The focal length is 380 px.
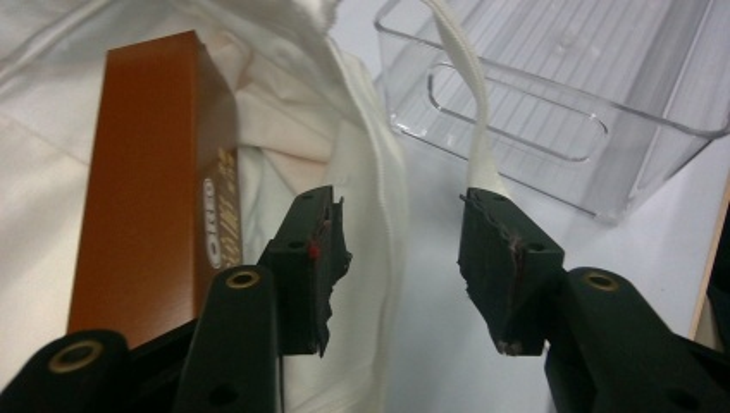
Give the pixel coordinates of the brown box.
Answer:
(147,172)

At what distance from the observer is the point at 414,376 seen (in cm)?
18.0

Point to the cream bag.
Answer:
(362, 172)

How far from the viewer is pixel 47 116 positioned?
0.737ft

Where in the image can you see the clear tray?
(551, 95)

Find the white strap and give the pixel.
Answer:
[479,112]

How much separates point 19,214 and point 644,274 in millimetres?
343

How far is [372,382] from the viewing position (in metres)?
0.174

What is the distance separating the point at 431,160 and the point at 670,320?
0.147 m

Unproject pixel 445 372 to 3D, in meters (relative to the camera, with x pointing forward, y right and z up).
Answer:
(0.179, 0.038, -0.080)

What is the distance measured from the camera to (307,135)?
23.2 cm

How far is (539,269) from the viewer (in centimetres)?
7.3

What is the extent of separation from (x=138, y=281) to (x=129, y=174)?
1.97 inches

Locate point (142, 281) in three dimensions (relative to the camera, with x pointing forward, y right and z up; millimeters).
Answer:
(137, -82, -28)

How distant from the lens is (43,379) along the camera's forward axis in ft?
0.166

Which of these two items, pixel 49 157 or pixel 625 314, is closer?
pixel 625 314

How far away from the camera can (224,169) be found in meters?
0.192

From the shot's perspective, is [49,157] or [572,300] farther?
[49,157]

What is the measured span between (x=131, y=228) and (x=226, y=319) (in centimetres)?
11.2

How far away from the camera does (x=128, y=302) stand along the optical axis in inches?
5.28

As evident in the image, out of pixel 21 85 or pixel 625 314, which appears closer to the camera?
pixel 625 314
